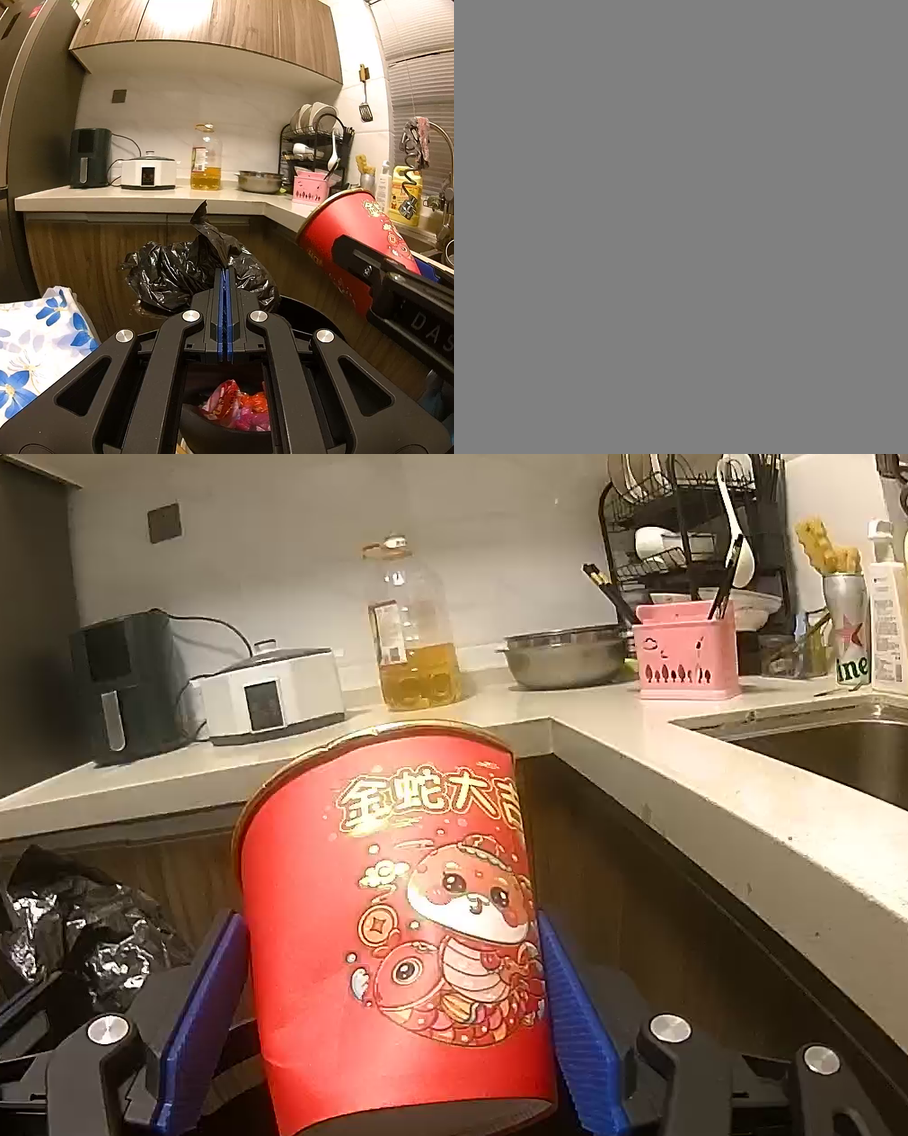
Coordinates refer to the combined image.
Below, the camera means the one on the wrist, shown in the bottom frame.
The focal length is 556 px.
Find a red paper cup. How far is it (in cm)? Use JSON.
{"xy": [399, 943], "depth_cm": 9.4}
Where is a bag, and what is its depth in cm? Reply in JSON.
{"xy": [86, 916], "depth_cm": 15.7}
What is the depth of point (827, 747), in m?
0.54
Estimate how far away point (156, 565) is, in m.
1.22
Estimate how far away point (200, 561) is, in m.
1.22
